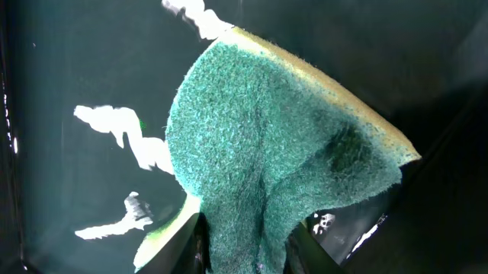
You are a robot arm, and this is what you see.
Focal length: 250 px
side shift to align with the sponge located at (285, 151) (millimetres)	right 13
in-hand camera vertical offset from the gripper's centerline to the sponge located at (285, 151) (millimetres)	up 38
